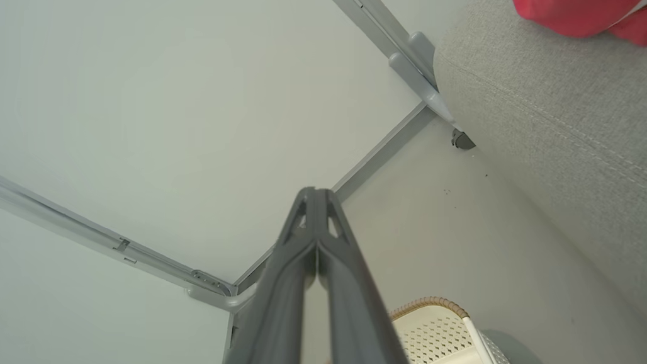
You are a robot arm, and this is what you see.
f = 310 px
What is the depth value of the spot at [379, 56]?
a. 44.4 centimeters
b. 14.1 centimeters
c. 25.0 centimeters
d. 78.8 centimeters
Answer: d
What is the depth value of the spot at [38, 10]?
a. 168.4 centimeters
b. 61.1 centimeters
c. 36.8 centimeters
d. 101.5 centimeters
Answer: b
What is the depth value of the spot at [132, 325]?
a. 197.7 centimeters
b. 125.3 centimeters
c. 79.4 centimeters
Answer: c
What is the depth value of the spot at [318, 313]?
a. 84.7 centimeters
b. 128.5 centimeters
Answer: a
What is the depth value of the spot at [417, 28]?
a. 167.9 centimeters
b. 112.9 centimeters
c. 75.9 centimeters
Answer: c
